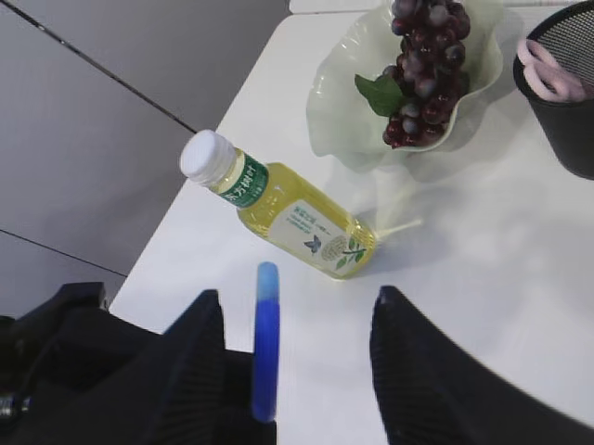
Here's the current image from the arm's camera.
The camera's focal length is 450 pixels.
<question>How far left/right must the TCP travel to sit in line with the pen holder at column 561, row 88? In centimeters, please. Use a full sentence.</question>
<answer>Relative to the jaws, the side-to-side position of the pen holder at column 561, row 88 is 18.2 cm to the right.</answer>
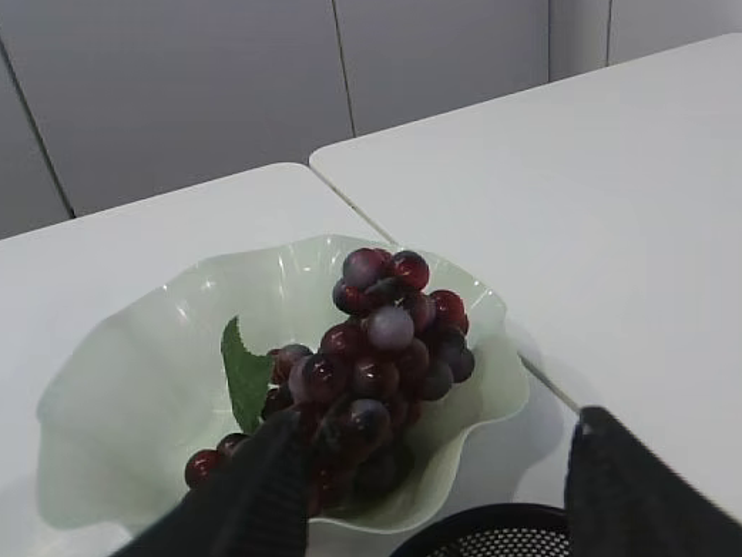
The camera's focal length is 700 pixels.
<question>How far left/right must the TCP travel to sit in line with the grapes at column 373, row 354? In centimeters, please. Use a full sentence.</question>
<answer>Relative to the jaws, the side-to-side position of the grapes at column 373, row 354 is 2.1 cm to the left.</answer>
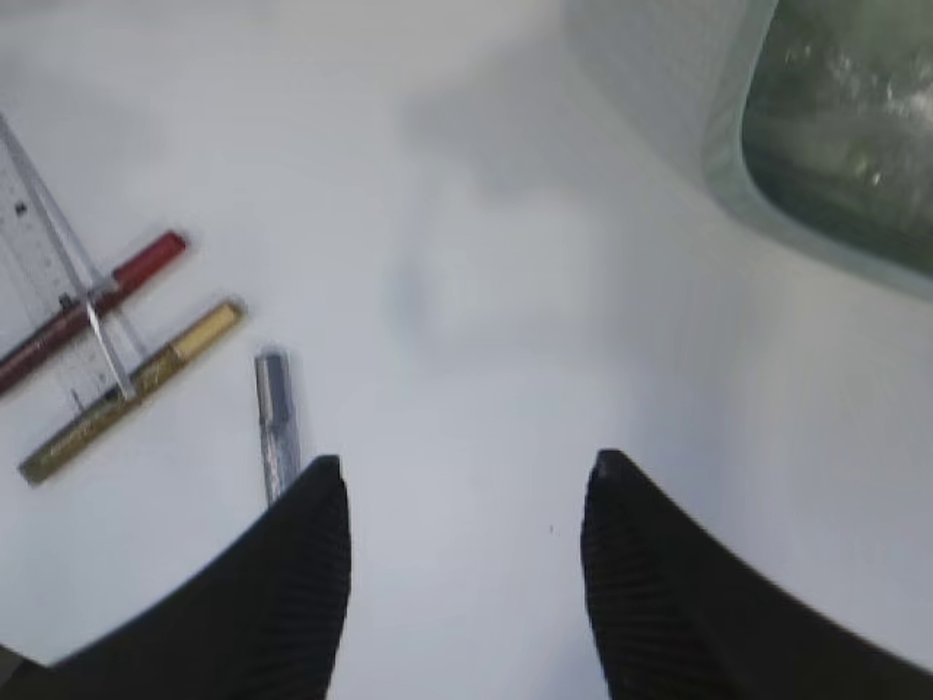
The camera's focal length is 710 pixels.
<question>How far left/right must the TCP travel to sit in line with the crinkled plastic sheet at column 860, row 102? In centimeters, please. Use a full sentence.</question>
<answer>Relative to the jaws, the side-to-side position of the crinkled plastic sheet at column 860, row 102 is 17.7 cm to the right.</answer>
